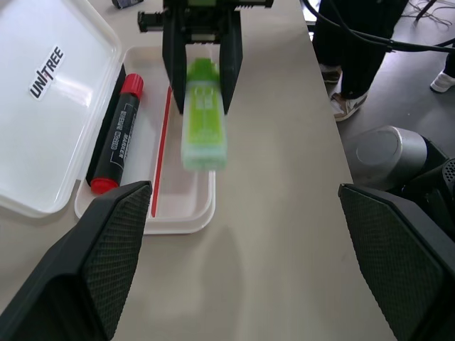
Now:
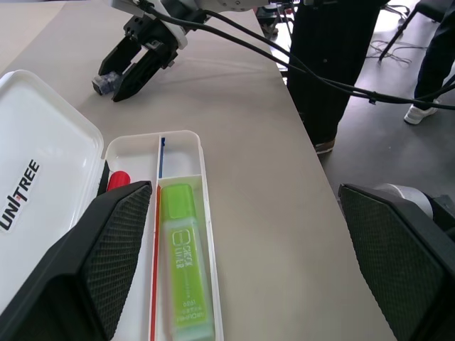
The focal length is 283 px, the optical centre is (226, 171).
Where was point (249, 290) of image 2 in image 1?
[239, 177]
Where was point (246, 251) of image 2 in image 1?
[241, 148]
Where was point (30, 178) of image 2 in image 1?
[56, 62]
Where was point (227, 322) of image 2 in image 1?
[216, 198]
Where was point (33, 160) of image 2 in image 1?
[58, 48]
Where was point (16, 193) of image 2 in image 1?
[44, 71]
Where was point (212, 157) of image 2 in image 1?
hidden
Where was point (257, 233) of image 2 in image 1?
[253, 136]
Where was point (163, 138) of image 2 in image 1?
hidden
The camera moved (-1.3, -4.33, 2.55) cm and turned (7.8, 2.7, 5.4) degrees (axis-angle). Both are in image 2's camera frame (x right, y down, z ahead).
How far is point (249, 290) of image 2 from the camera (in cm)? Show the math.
Match in image 1: (239, 177)
Lens distortion: small
Corrected for the turn = (239, 177) rotated by (-7.8, -2.7, -5.4) degrees = (228, 215)
Disparity in y = 215 - 290 = -75 px
Pixels from centre = 215 - 171 = 44 px
Depth = (focal length * move down - pixels from centre * move ahead) / disparity = (283 * (-4.33) - 44 * 2.55) / (-75) = (-1225.39 - 112.2) / (-75) = -1337.59 / (-75) = 17.8 cm
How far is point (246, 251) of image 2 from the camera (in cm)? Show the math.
Match in image 1: (241, 148)
Lens distortion: small
Corrected for the turn = (241, 148) rotated by (-7.8, -2.7, -5.4) degrees = (227, 186)
Disparity in y = 186 - 251 = -65 px
Pixels from centre = 186 - 171 = 15 px
Depth = (focal length * move down - pixels from centre * move ahead) / disparity = (283 * (-4.33) - 15 * 2.55) / (-65) = (-1225.39 - 38.25) / (-65) = -1263.64 / (-65) = 19.4 cm
